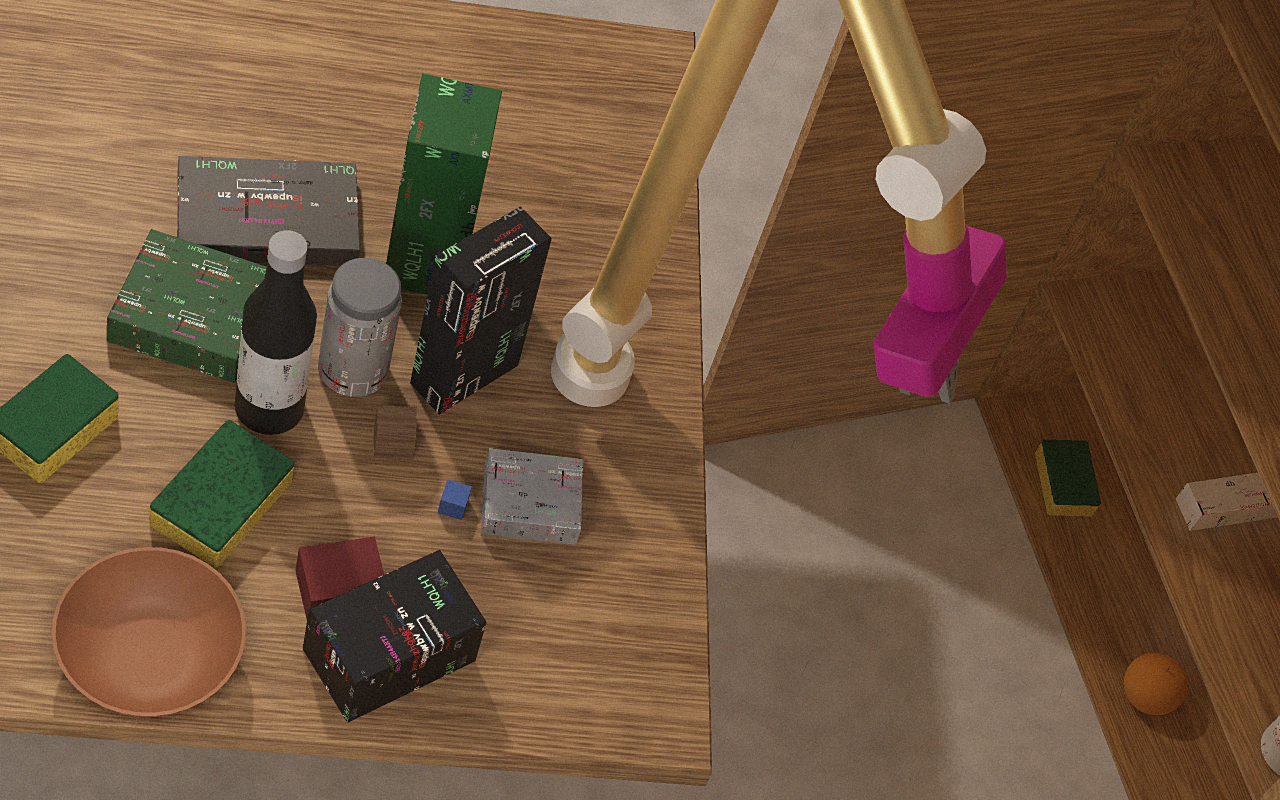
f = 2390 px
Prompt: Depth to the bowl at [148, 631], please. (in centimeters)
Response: 192

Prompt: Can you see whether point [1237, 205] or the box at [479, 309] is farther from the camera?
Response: point [1237, 205]

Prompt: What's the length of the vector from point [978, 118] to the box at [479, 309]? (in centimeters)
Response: 77

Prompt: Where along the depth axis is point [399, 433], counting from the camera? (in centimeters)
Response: 204

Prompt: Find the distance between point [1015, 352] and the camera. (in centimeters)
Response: 301

